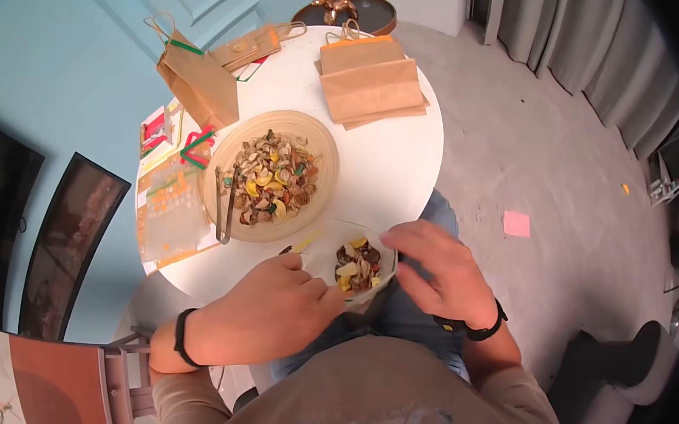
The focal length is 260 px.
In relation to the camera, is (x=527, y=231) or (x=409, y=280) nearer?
(x=409, y=280)

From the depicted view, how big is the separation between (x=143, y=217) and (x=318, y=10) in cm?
114.3

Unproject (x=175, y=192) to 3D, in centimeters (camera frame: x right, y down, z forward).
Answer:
(-41.0, -5.0, 56.4)

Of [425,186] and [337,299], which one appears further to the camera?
[425,186]

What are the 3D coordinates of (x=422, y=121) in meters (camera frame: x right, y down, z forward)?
(0.185, -0.194, 0.525)

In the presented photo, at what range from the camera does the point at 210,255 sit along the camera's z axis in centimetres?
50.5

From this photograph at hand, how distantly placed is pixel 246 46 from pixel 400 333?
3.115 ft

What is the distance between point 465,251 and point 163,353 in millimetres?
419

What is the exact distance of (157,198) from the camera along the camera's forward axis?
0.57 m

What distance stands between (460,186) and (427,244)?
96.0 cm

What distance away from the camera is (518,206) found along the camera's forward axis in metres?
1.00

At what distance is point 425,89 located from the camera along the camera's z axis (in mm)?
556

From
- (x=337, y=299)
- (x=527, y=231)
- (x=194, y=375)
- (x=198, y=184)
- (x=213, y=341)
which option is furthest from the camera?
(x=527, y=231)

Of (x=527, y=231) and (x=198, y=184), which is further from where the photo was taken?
(x=527, y=231)

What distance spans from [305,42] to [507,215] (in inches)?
41.97

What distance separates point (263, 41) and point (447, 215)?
0.77 metres

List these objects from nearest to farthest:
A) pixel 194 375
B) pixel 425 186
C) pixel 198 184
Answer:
pixel 194 375 → pixel 425 186 → pixel 198 184

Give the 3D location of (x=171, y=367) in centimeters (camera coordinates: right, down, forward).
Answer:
(-23.6, 23.1, 27.1)

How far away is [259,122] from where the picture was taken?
1.783 feet

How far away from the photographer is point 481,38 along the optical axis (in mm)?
1406

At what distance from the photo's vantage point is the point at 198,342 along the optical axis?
201 mm

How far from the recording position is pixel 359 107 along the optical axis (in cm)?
53.0

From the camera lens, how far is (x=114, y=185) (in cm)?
81.8
